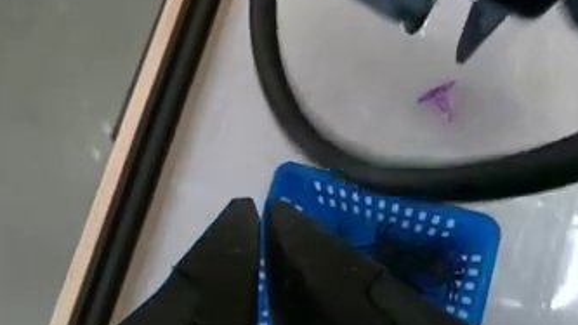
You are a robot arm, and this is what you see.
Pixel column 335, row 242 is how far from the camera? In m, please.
0.088 meters

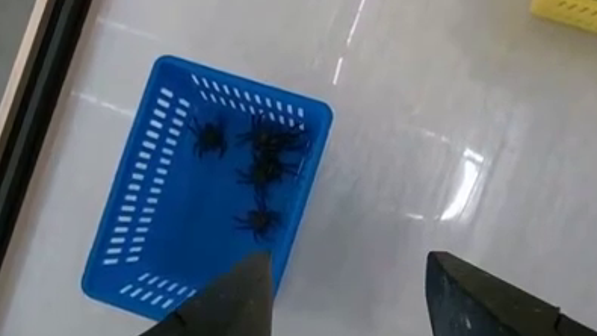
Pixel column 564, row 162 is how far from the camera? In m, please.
0.328 meters

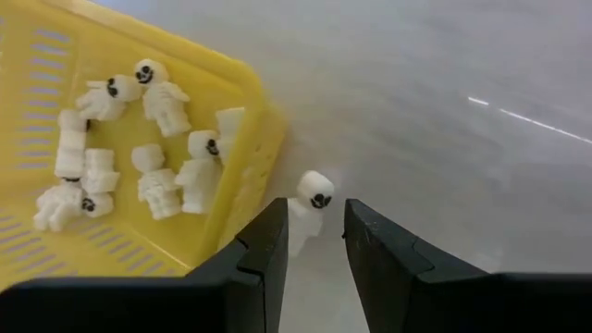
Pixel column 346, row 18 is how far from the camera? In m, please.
0.106 meters

